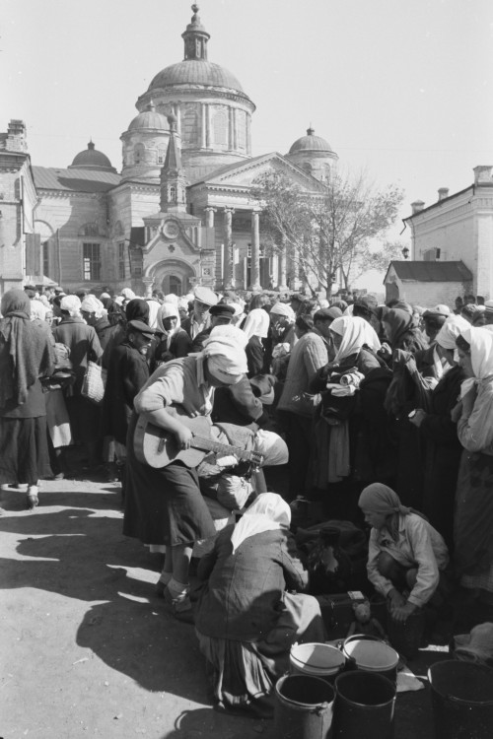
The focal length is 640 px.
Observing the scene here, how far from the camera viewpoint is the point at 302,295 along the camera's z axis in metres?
9.39

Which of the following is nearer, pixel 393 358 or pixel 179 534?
pixel 179 534

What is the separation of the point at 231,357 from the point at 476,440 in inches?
62.1

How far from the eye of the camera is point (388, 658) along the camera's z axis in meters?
3.47

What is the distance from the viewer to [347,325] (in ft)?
18.5

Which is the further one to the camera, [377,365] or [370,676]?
[377,365]

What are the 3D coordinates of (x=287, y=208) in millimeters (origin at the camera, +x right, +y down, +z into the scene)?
(1969, -7756, 30828)

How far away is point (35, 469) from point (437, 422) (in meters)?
4.00

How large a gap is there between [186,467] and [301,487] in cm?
219

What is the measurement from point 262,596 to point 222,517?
1.31m

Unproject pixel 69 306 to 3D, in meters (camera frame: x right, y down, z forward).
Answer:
(-2.11, -0.75, 7.64)

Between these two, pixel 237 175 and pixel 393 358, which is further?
pixel 237 175

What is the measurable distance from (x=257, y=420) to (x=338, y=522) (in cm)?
106

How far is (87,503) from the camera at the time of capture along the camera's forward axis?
6.75 m

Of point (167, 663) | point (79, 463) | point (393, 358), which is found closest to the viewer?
point (167, 663)

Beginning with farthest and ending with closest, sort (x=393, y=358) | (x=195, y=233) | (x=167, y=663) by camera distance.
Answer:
(x=195, y=233)
(x=393, y=358)
(x=167, y=663)

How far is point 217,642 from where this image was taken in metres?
3.52

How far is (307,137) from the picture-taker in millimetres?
63531

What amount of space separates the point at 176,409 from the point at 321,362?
222cm

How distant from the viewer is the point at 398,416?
4969 mm

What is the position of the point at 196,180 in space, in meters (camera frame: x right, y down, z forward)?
(-4.32, -16.36, 55.53)

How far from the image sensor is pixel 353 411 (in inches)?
211

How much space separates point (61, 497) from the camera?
695 cm
